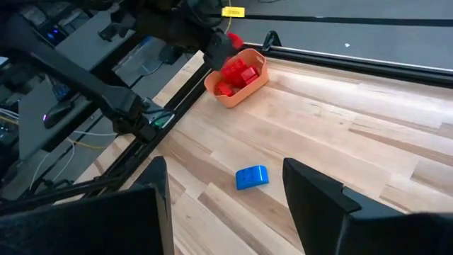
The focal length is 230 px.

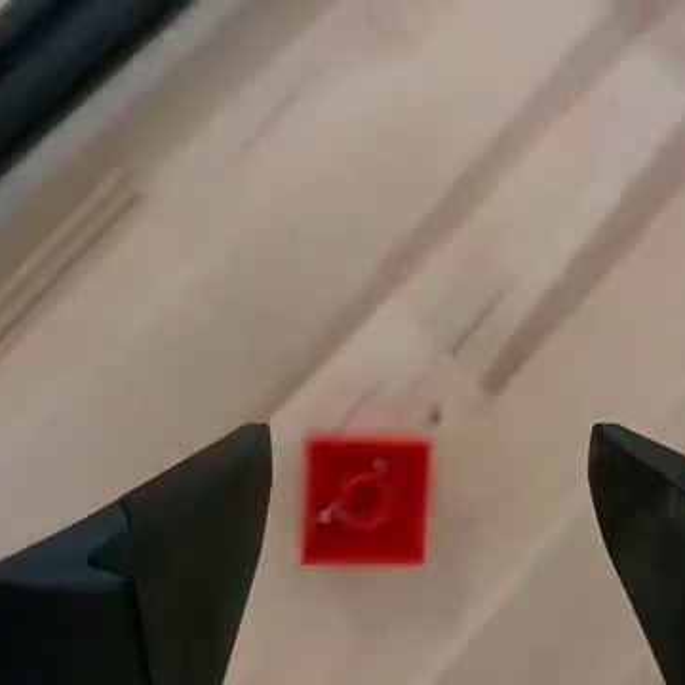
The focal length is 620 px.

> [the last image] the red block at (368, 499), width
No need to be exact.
0.03 metres
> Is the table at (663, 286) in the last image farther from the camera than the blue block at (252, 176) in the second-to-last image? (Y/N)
N
